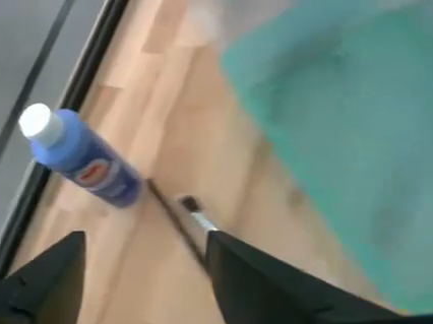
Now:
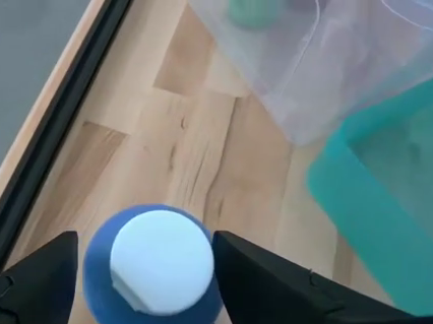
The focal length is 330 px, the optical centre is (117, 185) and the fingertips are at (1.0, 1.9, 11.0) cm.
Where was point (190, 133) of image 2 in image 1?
[161, 80]
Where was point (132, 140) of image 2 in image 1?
[124, 92]
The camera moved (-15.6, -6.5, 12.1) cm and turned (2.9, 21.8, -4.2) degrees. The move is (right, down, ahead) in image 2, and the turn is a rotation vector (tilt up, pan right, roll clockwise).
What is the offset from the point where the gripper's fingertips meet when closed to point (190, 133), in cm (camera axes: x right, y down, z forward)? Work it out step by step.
In image 1: (161, 80)
Lens distortion: small
With the camera's turn undone = (161, 80) rotated by (-2.9, -21.8, 4.2) degrees = (41, 95)
Disparity in x = 41 - 190 = -149 px
Pixels from centre = 41 - 117 = -76 px
Depth = (focal length * move right - pixels from centre * move ahead) / disparity = (330 * (-15.6) - (-76) * 12.1) / (-149) = (-5148 - (-919.6)) / (-149) = -4228.4 / (-149) = 28.4 cm
Right of the camera = (x - centre x) * depth / focal length = (190 - 117) * 28.4 / 330 = 6.3 cm
Down from the camera = (y - centre y) * depth / focal length = (133 - 185) * 28.4 / 330 = -4.5 cm
From the fingertips = (right, down, depth) - fingertips = (6.3, -4.5, 28.4) - (1.0, 1.9, 11.0) = (5.3, -6.4, 17.4) cm
Between the fingers? no
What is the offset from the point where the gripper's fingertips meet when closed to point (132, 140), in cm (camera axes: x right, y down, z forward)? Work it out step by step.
In image 1: (124, 92)
Lens distortion: small
With the camera's turn undone = (124, 92) rotated by (-2.9, -21.8, 4.2) degrees = (1, 101)
Disparity in x = 1 - 132 = -131 px
Pixels from centre = 1 - 117 = -116 px
Depth = (focal length * move right - pixels from centre * move ahead) / disparity = (330 * (-15.6) - (-116) * 12.1) / (-131) = (-5148 - (-1403.6)) / (-131) = -3744.4 / (-131) = 28.6 cm
Right of the camera = (x - centre x) * depth / focal length = (132 - 117) * 28.6 / 330 = 1.3 cm
Down from the camera = (y - centre y) * depth / focal length = (140 - 185) * 28.6 / 330 = -3.9 cm
From the fingertips = (right, down, depth) - fingertips = (1.3, -3.9, 28.6) - (1.0, 1.9, 11.0) = (0.3, -5.8, 17.6) cm
Between the fingers? no
